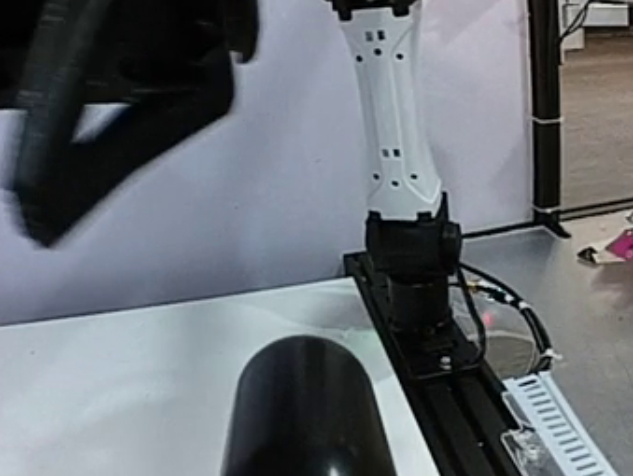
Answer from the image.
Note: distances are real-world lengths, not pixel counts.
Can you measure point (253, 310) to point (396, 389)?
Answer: Close to 23.5 cm.
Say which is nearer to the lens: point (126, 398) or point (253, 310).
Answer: Point (126, 398) is in front.
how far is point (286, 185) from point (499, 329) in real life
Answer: I'd say 33.3 cm.
